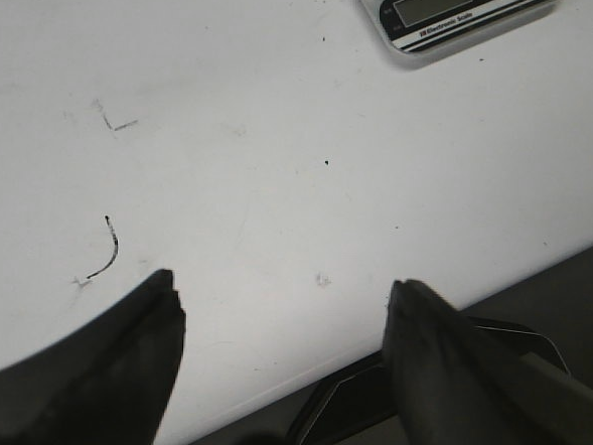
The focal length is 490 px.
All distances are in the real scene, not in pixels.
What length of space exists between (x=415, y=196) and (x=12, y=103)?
0.288 meters

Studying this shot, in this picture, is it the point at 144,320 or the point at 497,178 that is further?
the point at 497,178

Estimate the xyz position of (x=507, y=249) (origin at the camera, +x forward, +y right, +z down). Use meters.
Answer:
(0.328, 0.139, 0.017)

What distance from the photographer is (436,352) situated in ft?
0.308

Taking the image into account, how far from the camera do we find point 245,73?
13.94 inches

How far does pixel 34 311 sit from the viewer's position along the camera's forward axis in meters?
0.315

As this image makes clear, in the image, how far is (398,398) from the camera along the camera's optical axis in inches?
4.47

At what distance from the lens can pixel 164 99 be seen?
34.9cm

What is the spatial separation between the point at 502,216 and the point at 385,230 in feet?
0.261

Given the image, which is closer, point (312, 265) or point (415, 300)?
point (415, 300)

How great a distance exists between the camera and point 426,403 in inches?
3.85

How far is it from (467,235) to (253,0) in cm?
23.2

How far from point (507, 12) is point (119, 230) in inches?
12.13

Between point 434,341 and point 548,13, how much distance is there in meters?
0.366

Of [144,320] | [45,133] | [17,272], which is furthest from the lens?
[45,133]

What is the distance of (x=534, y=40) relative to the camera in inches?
14.31

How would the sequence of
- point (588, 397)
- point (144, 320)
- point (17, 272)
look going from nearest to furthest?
point (588, 397) → point (144, 320) → point (17, 272)

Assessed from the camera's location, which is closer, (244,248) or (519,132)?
(244,248)

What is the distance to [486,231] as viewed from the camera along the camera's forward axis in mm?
331

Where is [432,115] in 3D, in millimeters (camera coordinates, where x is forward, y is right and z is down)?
(349, 97, -76)

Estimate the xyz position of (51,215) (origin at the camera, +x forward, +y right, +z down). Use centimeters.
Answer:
(32.8, -16.2, -0.5)

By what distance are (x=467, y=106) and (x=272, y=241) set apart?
0.170 m

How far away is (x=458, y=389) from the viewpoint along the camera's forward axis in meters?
0.086
